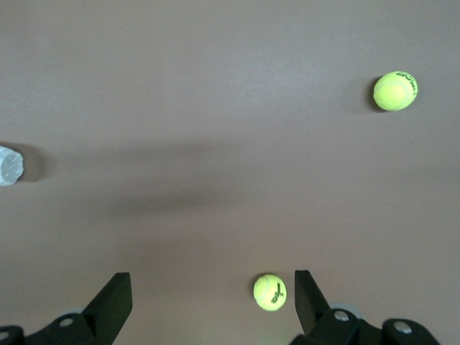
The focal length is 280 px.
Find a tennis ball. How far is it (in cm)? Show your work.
Position in the image: (397, 89)
Opposite edges: (396, 71), (396, 110)
Span in the image = 110 - 71 = 39 px
Actual span ≈ 6.5 cm
Depth = focal length · actual span / span in the image = 280 · 6.5 / 39 = 46.7 cm
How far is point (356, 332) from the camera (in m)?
0.097
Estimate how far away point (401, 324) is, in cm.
9.6
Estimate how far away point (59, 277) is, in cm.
60.5
